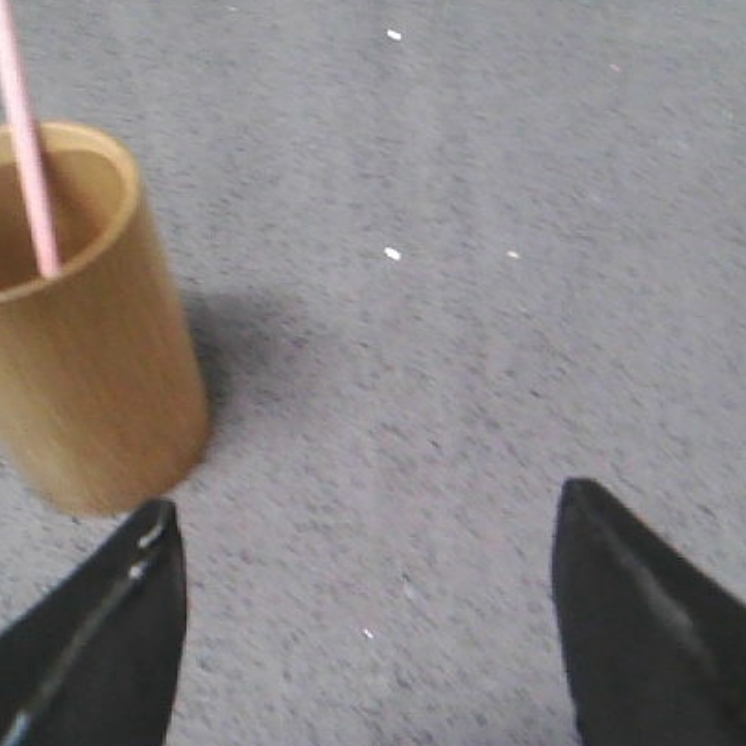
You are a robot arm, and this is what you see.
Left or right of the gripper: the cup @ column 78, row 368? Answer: left
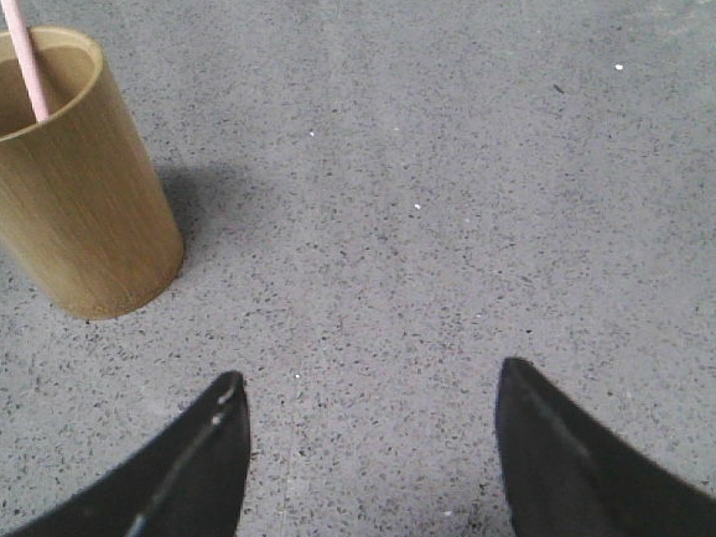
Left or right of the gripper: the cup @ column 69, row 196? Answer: left
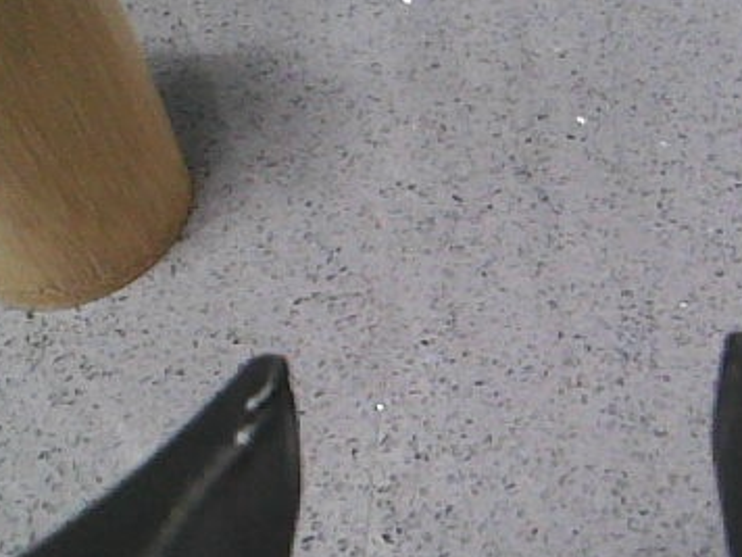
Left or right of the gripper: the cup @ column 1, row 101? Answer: left
